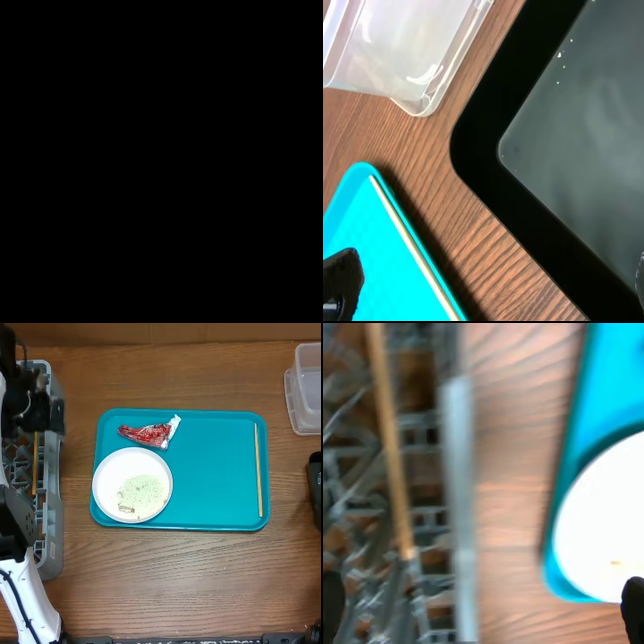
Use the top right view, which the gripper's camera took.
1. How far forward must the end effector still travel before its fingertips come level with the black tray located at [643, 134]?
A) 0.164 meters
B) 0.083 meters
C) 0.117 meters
B)
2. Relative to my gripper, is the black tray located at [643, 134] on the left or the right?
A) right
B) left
A)
